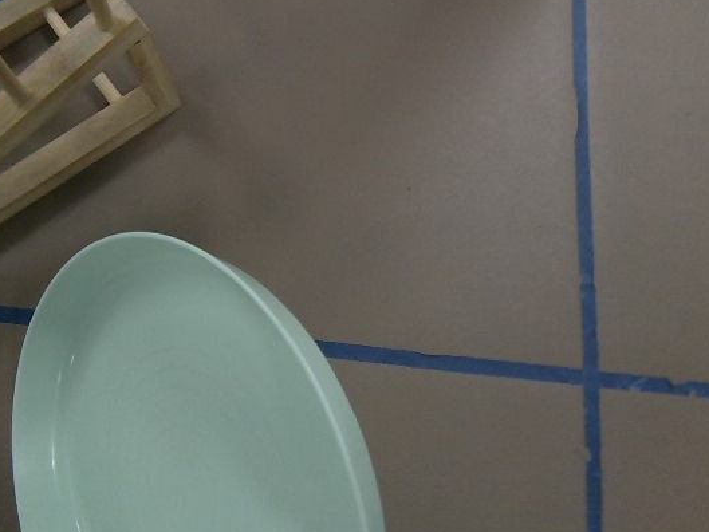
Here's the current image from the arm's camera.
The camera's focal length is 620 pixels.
The camera's distance to the point at (678,82) comes out to 43.5 cm.
The point at (239,232) has a depth from the camera of 38.1 cm.
The depth at the point at (110,232) is 37.3 cm.
From where the picture was taken, the point at (646,44) is about 43.9 cm away.
The photo places the point at (342,205) at a depth of 39.1 cm.
Going straight from the point at (239,232) to the point at (243,22) covers 14.9 cm.
The real-world distance between the point at (110,232) and the point at (678,82) is approximately 38.9 cm.
The actual distance between the point at (94,46) and the point at (342,205) is close to 16.6 cm.
